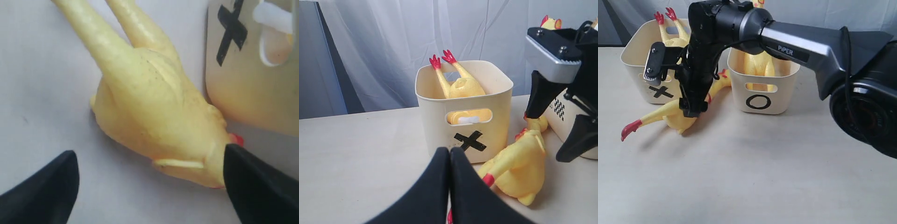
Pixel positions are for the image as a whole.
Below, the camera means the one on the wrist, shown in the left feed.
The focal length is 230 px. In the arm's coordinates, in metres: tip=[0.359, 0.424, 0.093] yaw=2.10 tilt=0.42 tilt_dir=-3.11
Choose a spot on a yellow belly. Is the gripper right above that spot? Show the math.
Yellow belly: at (154, 117)
Going straight down, the gripper lands at: (137, 151)
Gap right in the picture ≈ 0.005 m
Gap up in the picture ≈ 0.025 m
Picture right, in the arm's axes = (cos(yaw), sin(yaw)) = (cos(2.10), sin(2.10)) = (-0.505, 0.863)
Picture up, in the arm's axes = (-sin(yaw), cos(yaw)) = (-0.863, -0.505)
Move = gap right × picture right + gap up × picture up = 0.005 × (-0.505, 0.863) + 0.025 × (-0.863, -0.505) = (-0.024, -0.008) m
Target = tip + move = (0.359, 0.424) + (-0.024, -0.008) = (0.335, 0.416) m
Length of the move = √((-0.024)² + (-0.008)²) = 0.025 m
Lined up (within 0.02 m)? 0.025 ≥ 0.02, so no
